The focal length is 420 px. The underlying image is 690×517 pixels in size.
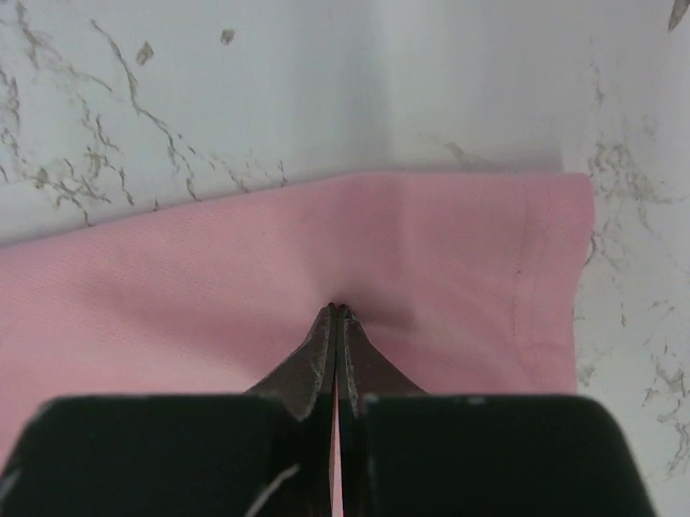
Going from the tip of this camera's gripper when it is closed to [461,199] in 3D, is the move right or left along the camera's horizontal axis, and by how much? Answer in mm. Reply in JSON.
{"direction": "right", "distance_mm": 42}

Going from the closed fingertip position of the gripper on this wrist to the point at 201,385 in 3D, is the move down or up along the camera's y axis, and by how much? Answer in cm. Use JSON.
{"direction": "down", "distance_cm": 2.5}

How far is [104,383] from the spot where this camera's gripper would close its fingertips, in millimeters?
90

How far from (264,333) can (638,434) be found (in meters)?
0.15

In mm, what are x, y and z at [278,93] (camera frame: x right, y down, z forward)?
(-21, -54, 137)

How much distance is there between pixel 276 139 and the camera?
14.0 cm

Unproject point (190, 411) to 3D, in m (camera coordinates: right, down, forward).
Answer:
(-0.012, 0.012, 0.034)

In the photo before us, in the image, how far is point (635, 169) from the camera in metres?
0.14

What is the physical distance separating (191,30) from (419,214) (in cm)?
9.5

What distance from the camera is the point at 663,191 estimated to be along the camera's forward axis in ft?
0.47

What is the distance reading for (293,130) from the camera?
0.14 m

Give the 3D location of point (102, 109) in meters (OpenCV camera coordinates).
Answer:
(-0.079, -0.050, 0.138)

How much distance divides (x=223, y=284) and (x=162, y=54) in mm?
78

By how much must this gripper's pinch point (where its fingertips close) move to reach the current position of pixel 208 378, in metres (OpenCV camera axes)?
(-0.047, 0.023, 0.004)

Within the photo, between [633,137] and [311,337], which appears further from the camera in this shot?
[633,137]

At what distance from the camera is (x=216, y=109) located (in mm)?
138

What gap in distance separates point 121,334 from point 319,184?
0.288 ft

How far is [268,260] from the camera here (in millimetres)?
146

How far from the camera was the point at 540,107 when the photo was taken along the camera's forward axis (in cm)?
13.8

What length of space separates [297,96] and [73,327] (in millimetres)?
112

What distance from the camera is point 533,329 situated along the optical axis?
0.15 metres

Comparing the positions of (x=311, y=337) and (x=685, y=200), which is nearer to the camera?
(x=311, y=337)

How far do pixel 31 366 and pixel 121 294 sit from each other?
0.05m

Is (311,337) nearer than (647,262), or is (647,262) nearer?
(311,337)

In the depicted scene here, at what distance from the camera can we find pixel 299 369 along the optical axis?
0.299 ft
